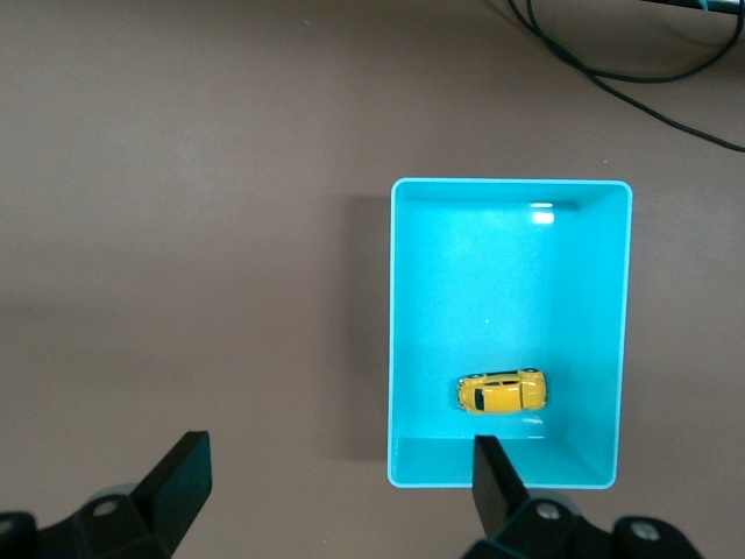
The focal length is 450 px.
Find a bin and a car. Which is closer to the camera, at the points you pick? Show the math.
Bin: pixel (509, 190), depth ≈ 48.0 cm
Car: pixel (502, 391), depth ≈ 53.4 cm
Depths: 48.0 < 53.4
Answer: bin
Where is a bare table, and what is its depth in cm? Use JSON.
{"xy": [186, 233], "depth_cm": 55.3}
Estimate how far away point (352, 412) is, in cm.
57.0
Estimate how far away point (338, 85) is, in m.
0.54
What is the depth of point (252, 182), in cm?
54.8
